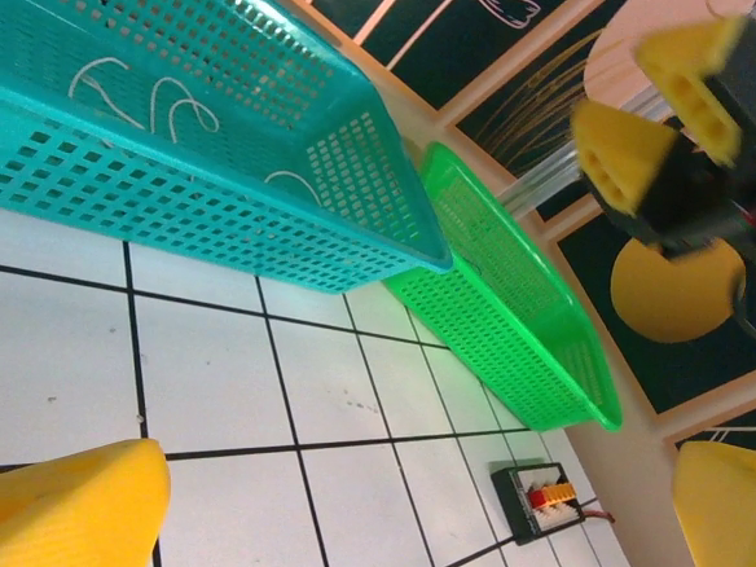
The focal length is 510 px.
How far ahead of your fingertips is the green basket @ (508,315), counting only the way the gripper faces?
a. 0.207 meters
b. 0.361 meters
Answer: b
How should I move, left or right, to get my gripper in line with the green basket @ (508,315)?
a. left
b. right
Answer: b
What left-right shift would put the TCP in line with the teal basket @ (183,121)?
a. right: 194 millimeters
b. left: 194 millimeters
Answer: b
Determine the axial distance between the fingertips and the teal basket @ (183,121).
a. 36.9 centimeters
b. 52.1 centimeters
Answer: a
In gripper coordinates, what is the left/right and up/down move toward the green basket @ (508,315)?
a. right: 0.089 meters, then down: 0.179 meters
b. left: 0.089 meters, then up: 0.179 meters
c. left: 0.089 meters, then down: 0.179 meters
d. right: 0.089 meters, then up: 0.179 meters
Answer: a
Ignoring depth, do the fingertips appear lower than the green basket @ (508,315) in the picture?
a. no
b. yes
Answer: b
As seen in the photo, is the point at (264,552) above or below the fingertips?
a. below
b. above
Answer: a
